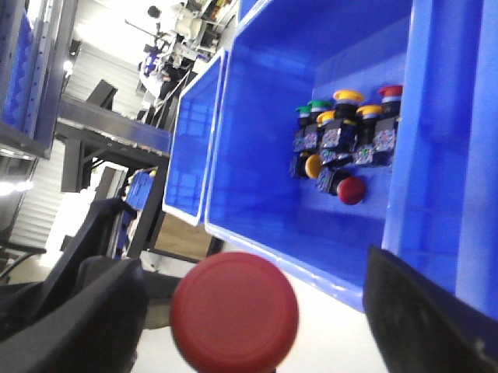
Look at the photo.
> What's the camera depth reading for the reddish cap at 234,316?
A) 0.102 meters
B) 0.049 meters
A)
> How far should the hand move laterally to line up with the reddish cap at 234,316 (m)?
0.006 meters to the left
